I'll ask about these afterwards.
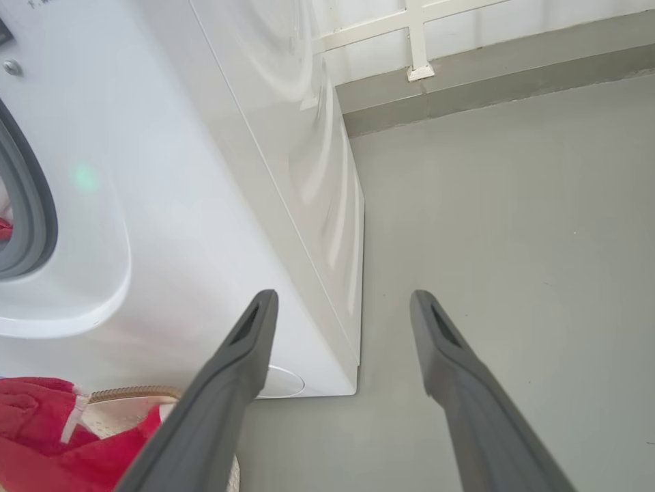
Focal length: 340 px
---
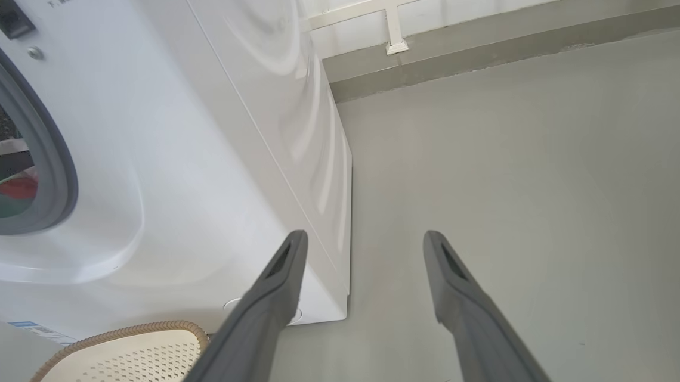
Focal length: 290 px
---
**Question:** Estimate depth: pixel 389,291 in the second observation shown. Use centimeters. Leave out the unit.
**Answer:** 45.7

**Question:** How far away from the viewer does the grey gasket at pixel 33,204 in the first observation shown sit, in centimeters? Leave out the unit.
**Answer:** 24.9

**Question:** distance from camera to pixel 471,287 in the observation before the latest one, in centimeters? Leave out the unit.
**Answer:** 48.8

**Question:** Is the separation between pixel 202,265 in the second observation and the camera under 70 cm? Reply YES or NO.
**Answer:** YES

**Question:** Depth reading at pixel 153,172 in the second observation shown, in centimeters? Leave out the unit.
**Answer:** 23.6

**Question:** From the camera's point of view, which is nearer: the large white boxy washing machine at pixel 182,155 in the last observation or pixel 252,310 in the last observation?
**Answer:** pixel 252,310 in the last observation

